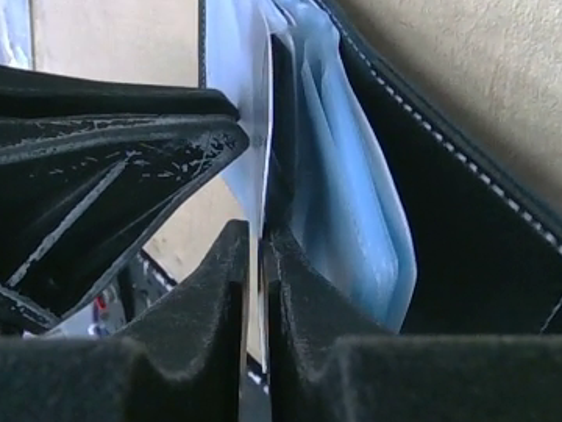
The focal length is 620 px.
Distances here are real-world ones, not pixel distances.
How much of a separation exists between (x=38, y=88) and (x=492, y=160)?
0.126 meters

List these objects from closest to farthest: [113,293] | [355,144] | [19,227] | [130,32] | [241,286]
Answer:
[241,286]
[355,144]
[19,227]
[130,32]
[113,293]

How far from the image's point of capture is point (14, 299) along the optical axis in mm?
174

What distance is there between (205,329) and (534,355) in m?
0.055

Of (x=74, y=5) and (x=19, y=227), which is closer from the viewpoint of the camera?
(x=19, y=227)

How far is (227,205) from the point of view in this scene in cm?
25.6

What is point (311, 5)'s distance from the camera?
0.148m

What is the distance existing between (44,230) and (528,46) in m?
0.134

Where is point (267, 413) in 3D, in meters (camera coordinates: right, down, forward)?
(-0.006, 0.090, 0.282)

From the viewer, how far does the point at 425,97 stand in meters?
0.135

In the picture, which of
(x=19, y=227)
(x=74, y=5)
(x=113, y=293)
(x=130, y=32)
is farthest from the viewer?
(x=113, y=293)

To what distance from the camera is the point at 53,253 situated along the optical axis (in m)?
0.178

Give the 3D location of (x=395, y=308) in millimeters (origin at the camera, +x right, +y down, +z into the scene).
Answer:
(24, 20, 132)

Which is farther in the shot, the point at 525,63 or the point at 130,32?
the point at 130,32

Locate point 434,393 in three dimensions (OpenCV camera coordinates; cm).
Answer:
(0.8, 1.0, 3.3)

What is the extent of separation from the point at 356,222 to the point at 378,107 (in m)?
0.028

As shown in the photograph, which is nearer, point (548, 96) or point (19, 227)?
point (548, 96)

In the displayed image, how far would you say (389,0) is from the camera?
5.50 inches

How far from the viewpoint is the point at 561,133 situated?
0.114 metres

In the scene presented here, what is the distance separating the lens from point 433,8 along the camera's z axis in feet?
0.425

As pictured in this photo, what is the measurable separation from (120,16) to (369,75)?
0.634 feet

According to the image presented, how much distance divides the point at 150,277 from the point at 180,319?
30.6 centimetres

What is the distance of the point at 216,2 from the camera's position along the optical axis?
0.184 m
